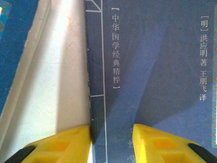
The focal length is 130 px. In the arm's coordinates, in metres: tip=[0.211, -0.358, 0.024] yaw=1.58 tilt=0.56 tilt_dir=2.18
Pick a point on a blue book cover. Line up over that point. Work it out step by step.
Blue book cover: pixel (152, 74)
Where the gripper would land: (110, 131)
Gap right in the image ≈ 0.027 m
Gap up in the image ≈ 0.039 m
Image right, in the arm's axes = (cos(yaw), sin(yaw)) = (cos(1.58), sin(1.58)) = (-0.009, 1.000)
Image up, in the arm's axes = (-sin(yaw), cos(yaw)) = (-1.000, -0.009)
Move = gap right * image right + gap up * image up = 0.027 * (-0.009, 1.000) + 0.039 * (-1.000, -0.009) = (-0.039, 0.027) m
Target = tip + move = (0.211, -0.358) + (-0.039, 0.027) = (0.172, -0.331) m
Length of the move = sqrt((-0.039)^2 + 0.027^2) = 0.047 m
Lined up before the move (within 0.02 m)? 0.047 >= 0.02, so no
